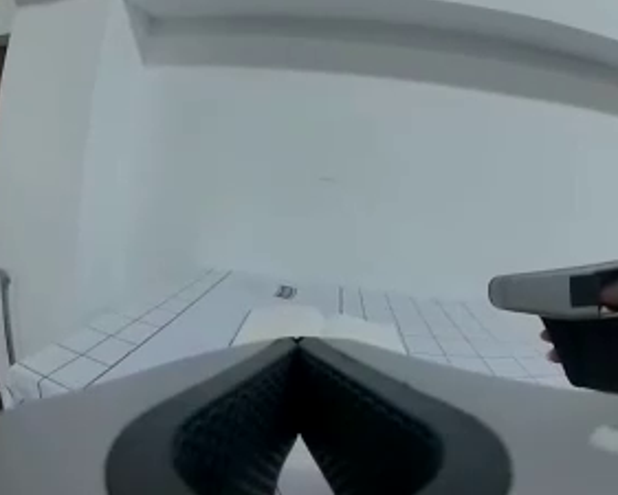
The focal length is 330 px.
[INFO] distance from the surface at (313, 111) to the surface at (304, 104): 3.0 centimeters
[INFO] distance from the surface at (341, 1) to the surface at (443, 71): 32.7 centimeters
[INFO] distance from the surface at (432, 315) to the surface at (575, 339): 57.7 centimeters
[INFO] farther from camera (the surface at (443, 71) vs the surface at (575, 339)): the surface at (443, 71)
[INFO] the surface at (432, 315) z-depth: 74.9 centimeters
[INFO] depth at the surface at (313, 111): 80.8 centimeters
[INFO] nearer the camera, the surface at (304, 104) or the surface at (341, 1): the surface at (341, 1)
